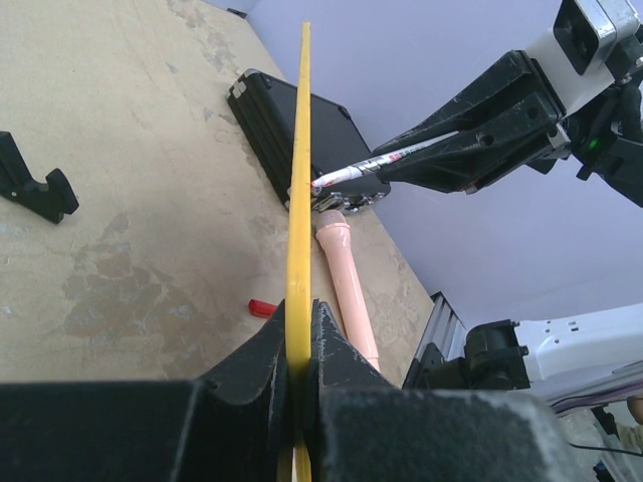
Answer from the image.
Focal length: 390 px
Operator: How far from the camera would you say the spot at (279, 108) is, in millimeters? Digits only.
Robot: 541
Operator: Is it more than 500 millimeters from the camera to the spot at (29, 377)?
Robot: no
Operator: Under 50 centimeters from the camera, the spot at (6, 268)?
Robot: yes
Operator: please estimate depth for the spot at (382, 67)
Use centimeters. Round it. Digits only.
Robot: 76
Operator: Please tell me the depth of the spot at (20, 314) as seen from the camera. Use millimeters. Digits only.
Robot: 239
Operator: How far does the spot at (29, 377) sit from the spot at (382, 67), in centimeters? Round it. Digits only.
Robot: 74
